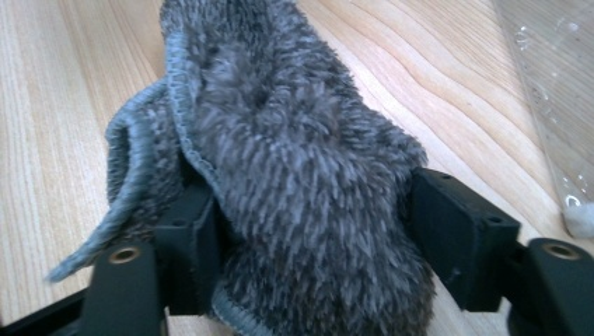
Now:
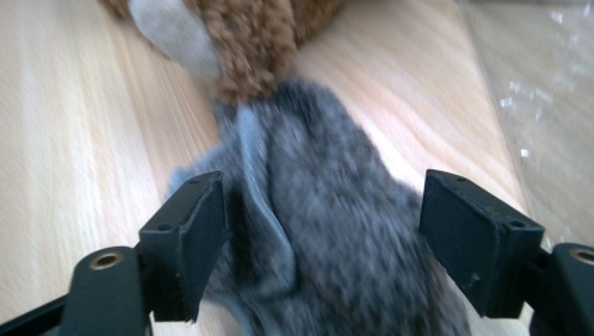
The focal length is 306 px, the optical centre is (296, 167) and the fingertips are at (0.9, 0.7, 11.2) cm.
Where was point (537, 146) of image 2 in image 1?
[553, 72]
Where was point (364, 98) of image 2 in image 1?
[344, 28]
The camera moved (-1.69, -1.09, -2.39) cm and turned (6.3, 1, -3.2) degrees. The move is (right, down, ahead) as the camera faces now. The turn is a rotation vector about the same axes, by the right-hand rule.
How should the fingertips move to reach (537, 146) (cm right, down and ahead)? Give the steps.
Match in image 1: (553, 72)
Lens distortion: small
With the camera's turn undone = (553, 72) rotated by (-6.3, -1, 3.2) degrees = (542, 122)
Parallax in y = 122 - 146 = -24 px
Pixels from centre = 122 - 167 = -45 px
Depth = (focal length * move down - pixels from centre * move ahead) / parallax = (306 * (-1.09) - (-45) * (-2.39)) / (-24) = (-333.54 - 107.55) / (-24) = -441.09 / (-24) = 18.4 cm
Right of the camera ~ 14.7 cm
Down from the camera ~ -1.3 cm
From the fingertips = (right, down, depth) - fingertips = (14.7, -1.3, 18.4) - (0.9, 0.7, 11.2) = (13.8, -2.0, 7.2) cm
Is that point where the fingertips would close? no
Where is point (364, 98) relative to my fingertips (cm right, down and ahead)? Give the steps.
Match in image 1: (344, 28)
Lens distortion: small
With the camera's turn undone = (344, 28) rotated by (-6.3, -1, 3.2) degrees = (343, 70)
Parallax in y = 70 - 98 = -28 px
Pixels from centre = 70 - 167 = -97 px
Depth = (focal length * move down - pixels from centre * move ahead) / parallax = (306 * (-1.09) - (-97) * (-2.39)) / (-28) = (-333.54 - 231.83) / (-28) = -565.37 / (-28) = 20.2 cm
Right of the camera = (x - centre x) * depth / focal length = (364 - 296) * 20.2 / 306 = 4.5 cm
Down from the camera = (y - centre y) * depth / focal length = (98 - 167) * 20.2 / 306 = -4.6 cm
From the fingertips = (right, down, depth) - fingertips = (4.5, -4.6, 20.2) - (0.9, 0.7, 11.2) = (3.6, -5.3, 9.0) cm
Is that point where the fingertips would close? no
